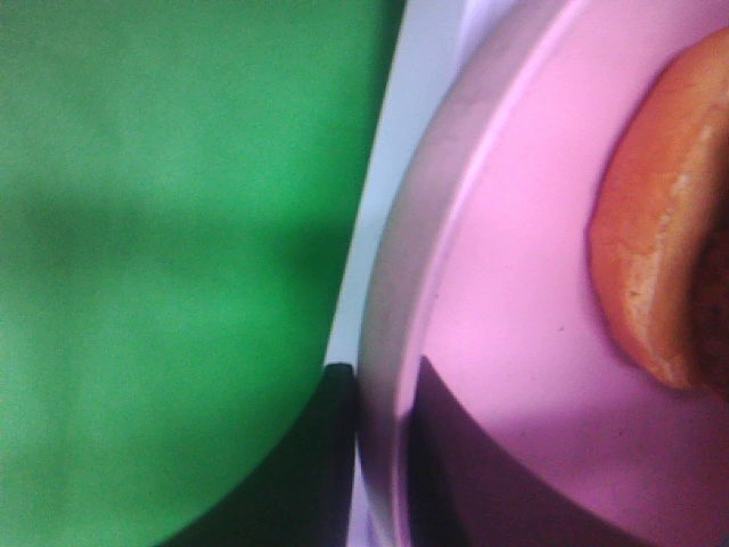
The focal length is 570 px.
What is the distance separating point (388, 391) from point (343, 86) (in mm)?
118

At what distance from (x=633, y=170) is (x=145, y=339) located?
144 millimetres

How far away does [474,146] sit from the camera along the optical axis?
0.284ft

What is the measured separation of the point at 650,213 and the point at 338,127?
98 mm

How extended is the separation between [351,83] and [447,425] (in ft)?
0.421

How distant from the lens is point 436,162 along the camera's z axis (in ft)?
0.310

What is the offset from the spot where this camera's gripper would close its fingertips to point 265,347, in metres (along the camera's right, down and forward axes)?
(-0.034, 0.001, 0.074)

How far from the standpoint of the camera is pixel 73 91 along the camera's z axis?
14.5 cm

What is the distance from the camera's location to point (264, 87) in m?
0.171

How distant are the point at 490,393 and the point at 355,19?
121 mm

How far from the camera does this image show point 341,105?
18.7cm

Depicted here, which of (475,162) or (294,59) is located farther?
(294,59)

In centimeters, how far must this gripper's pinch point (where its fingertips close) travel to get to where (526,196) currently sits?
6.1

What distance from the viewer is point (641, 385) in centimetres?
16.9

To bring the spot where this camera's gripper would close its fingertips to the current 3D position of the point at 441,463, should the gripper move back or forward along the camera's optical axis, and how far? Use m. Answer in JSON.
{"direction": "back", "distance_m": 0.039}

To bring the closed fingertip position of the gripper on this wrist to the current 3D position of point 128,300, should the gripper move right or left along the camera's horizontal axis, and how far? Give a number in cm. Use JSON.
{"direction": "left", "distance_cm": 6.9}

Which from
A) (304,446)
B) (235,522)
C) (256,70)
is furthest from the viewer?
(256,70)

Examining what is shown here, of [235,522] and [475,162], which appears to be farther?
[475,162]

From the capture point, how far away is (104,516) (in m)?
0.182

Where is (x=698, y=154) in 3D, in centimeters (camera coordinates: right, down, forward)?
(7.8, -2.3, 13.5)

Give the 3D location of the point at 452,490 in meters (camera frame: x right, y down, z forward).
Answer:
(0.011, 0.031, 0.075)

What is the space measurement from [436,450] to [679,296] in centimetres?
9.3

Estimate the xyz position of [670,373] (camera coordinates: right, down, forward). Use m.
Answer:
(0.081, 0.032, 0.153)

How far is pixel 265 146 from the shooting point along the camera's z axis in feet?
0.577

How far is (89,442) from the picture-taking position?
173 millimetres

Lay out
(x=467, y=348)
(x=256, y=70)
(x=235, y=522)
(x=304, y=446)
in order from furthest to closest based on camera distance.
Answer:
(x=256, y=70) → (x=467, y=348) → (x=304, y=446) → (x=235, y=522)

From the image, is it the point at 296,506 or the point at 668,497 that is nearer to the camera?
the point at 296,506
